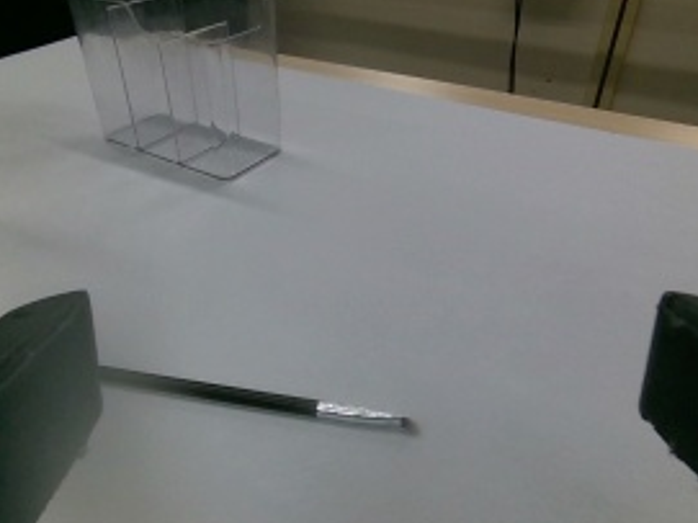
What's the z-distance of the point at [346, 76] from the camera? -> Looks like 58 centimetres.
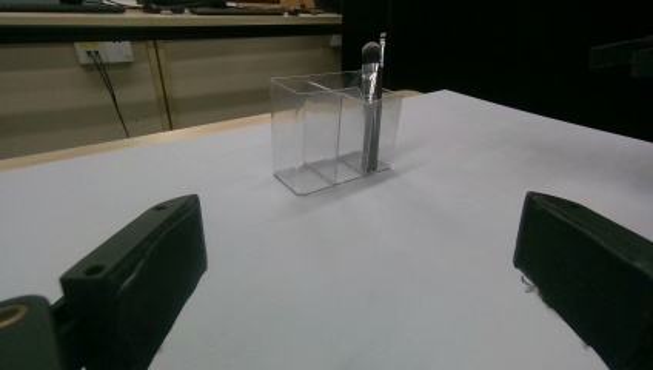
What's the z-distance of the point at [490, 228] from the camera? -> Looks like 29 centimetres.
